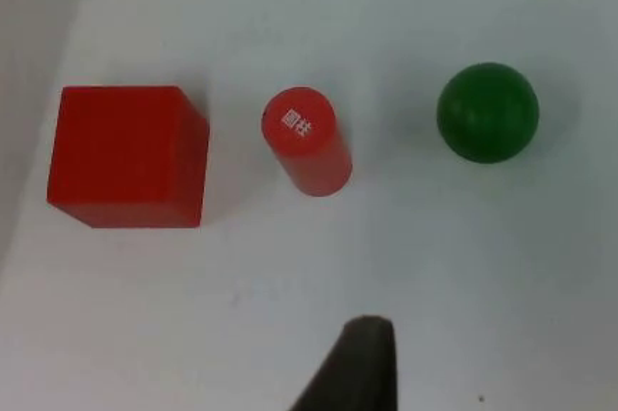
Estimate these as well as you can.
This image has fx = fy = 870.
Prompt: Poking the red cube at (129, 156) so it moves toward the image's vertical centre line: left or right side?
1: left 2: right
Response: 1

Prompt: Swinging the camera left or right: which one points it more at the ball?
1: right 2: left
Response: 1

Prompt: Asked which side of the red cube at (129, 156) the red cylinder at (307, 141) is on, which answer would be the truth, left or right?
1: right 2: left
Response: 1

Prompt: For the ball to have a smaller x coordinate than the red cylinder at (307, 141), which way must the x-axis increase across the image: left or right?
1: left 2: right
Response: 1

